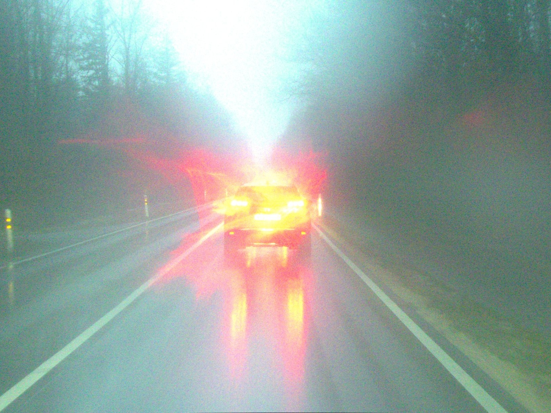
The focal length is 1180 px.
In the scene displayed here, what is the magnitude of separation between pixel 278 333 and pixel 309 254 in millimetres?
1611

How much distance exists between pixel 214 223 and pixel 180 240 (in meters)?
0.73

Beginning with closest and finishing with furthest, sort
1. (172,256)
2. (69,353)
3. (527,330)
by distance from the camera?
1. (69,353)
2. (527,330)
3. (172,256)

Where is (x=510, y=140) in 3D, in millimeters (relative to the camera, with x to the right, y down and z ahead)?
(7951, -2210, 39875)

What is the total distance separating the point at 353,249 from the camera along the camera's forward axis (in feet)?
74.1

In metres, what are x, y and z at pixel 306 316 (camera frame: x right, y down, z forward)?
(0.59, 2.08, 22.48)

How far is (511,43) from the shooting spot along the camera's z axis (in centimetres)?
3763

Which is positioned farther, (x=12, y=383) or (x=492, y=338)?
(x=492, y=338)

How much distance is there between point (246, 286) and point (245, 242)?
0.82m

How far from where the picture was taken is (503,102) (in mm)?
39886

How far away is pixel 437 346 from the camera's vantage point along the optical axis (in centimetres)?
1113

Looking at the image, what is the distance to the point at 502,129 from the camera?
40.0 m

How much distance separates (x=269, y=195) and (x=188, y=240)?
175 cm

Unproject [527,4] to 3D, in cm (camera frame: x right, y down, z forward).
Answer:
(802, -639, 3745)

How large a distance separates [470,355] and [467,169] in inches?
1556

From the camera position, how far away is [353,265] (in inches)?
886

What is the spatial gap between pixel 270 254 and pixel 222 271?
3.17ft

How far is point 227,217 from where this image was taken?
22.4 m

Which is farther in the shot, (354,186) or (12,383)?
(354,186)

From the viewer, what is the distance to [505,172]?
149 ft

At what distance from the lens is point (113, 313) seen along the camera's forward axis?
530 inches

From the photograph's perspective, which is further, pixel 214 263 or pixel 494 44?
pixel 494 44

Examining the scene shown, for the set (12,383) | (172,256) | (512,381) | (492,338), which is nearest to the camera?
(12,383)
